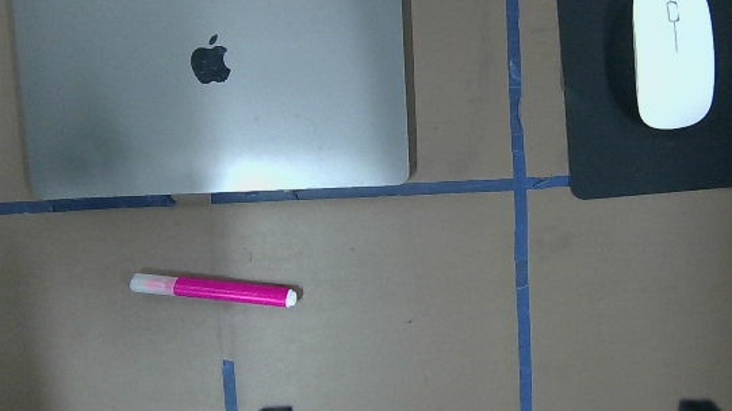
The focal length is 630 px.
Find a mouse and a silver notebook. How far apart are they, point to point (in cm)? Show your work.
Mouse: pixel (671, 22), depth: about 46.0 cm
Silver notebook: pixel (209, 54), depth: about 48.3 cm
Offset across the image: about 34.8 cm
Depth offset = 48.3 - 46.0 = 2.3 cm
Straight-line distance = sqrt(offset across the image^2 + depth offset^2) = sqrt(34.8^2 + 2.3^2) = 34.9 cm
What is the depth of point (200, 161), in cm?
49.2
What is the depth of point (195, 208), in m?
0.500
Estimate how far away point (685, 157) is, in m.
0.490
